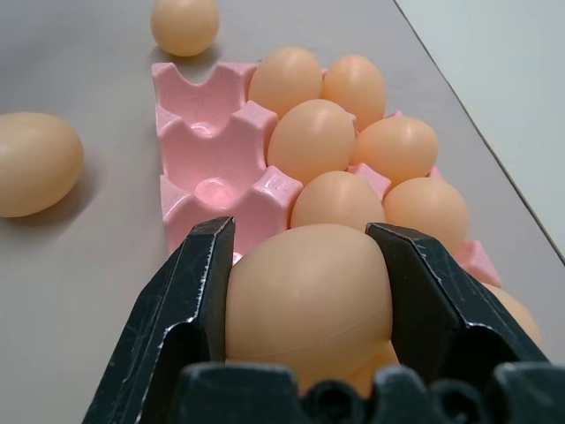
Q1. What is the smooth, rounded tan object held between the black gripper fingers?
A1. An egg

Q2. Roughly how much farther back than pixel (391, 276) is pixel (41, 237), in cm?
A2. by 6.5 cm

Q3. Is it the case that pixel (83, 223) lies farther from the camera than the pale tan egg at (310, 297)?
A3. Yes.

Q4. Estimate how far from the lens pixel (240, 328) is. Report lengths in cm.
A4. It's roughly 7.5 cm from the lens.

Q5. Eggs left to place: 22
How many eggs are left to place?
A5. 22 eggs

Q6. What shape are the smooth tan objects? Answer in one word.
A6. Oval

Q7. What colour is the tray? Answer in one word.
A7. Pink

